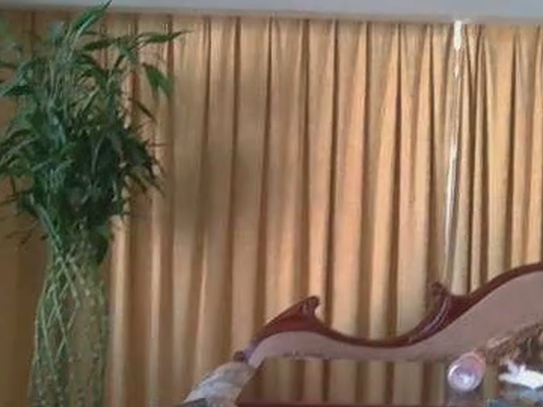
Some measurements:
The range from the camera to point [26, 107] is 2533 millimeters.
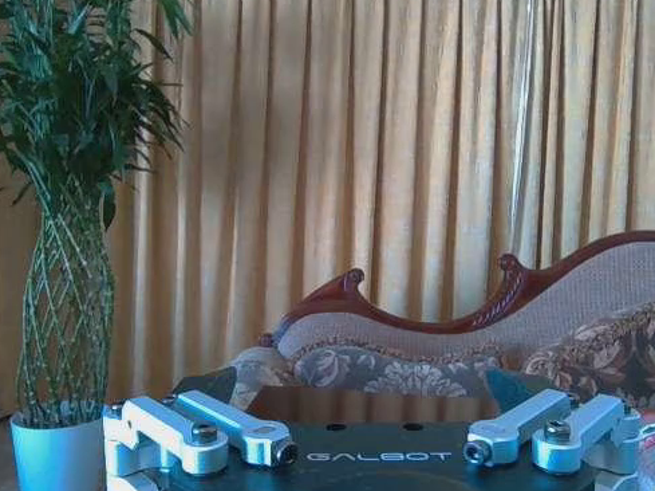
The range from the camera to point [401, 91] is 2446 millimeters.
